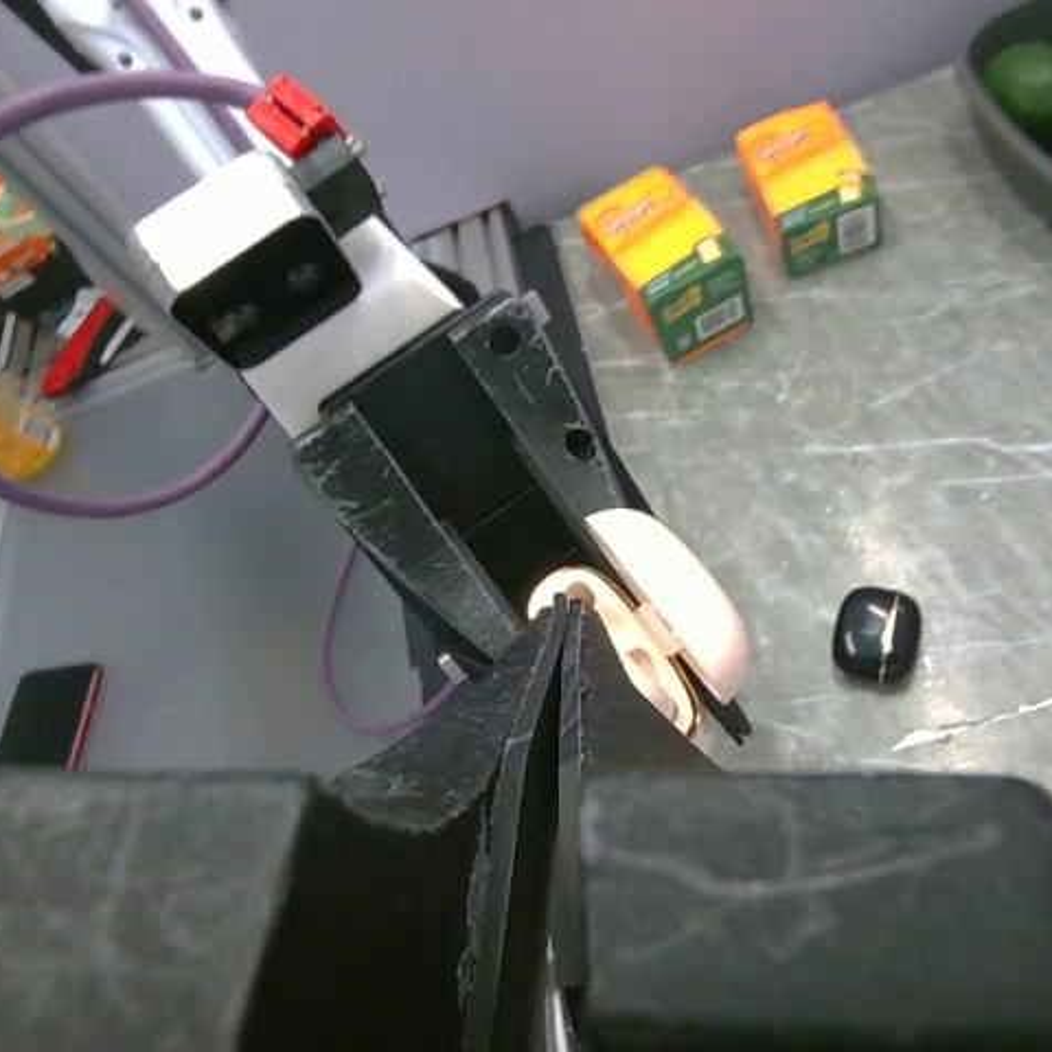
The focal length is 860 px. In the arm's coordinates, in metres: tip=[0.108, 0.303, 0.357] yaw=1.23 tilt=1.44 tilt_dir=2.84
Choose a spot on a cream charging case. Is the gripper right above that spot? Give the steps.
Cream charging case: pixel (680, 619)
Where the gripper would land: (798, 909)
Offset right in the picture ≈ 0.013 m, after correcting for the viewing angle (in raw pixels, the point is left of the landing spot)
Offset up in the picture ≈ 0.013 m
Picture right, in the arm's axes = (cos(yaw), sin(yaw)) = (cos(1.23), sin(1.23)) = (0.334, 0.942)
Picture up, in the arm's axes = (-sin(yaw), cos(yaw)) = (-0.942, 0.334)
Move = offset right * picture right + offset up * picture up = 0.013 * (0.334, 0.942) + 0.013 * (-0.942, 0.334) = (-0.008, 0.017) m
Target = tip + move = (0.108, 0.303) + (-0.008, 0.017) = (0.100, 0.320) m
Distance to move = sqrt((-0.008)^2 + 0.017^2) = 0.019 m
Lined up (within 0.02 m)? 0.019 < 0.02, so yes
